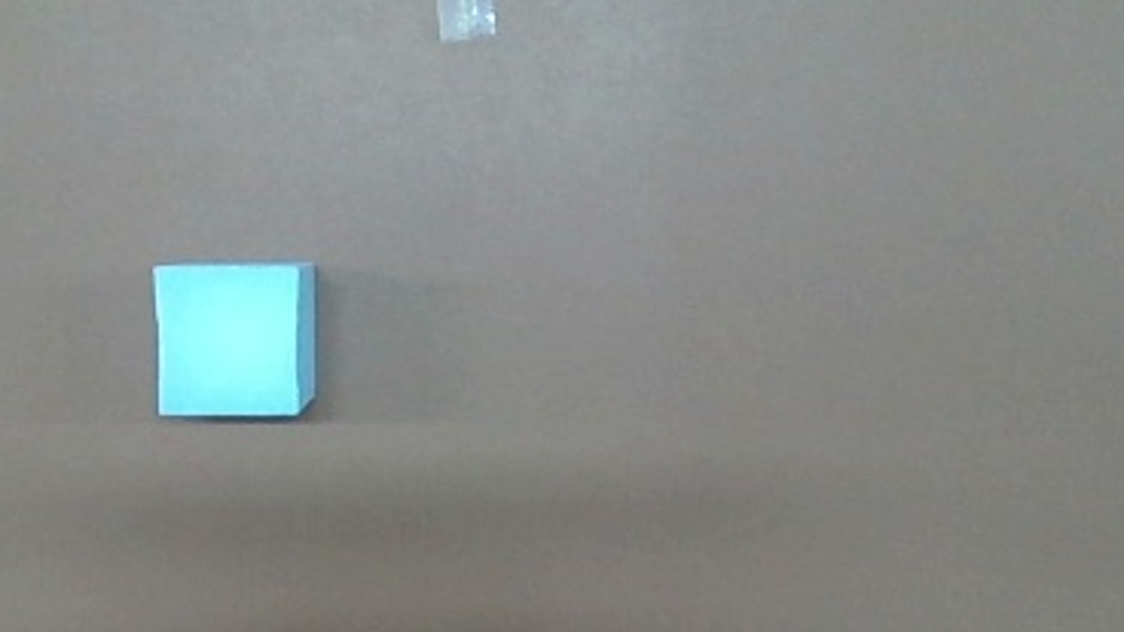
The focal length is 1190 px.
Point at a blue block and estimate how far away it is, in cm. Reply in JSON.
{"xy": [239, 322], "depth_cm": 49.0}
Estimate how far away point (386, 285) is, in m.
0.537
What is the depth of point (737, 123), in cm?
51.6
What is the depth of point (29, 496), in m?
0.562
